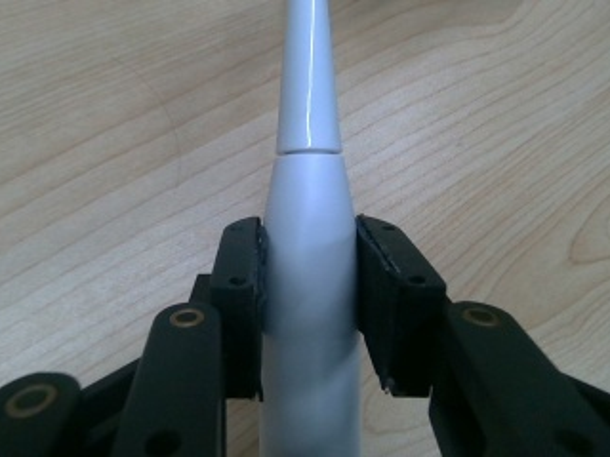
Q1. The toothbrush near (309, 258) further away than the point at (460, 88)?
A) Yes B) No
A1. B)

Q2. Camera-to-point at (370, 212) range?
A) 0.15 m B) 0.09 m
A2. A)

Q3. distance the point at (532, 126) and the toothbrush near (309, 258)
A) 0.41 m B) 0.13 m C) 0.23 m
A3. B)

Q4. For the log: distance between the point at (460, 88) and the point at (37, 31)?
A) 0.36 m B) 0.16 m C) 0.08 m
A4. B)

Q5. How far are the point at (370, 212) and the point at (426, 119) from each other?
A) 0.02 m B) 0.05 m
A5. B)

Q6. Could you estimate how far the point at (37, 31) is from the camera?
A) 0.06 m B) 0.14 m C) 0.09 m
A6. B)

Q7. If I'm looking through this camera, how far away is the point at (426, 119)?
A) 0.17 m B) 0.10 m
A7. A)

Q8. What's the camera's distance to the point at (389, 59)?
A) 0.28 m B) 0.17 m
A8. B)

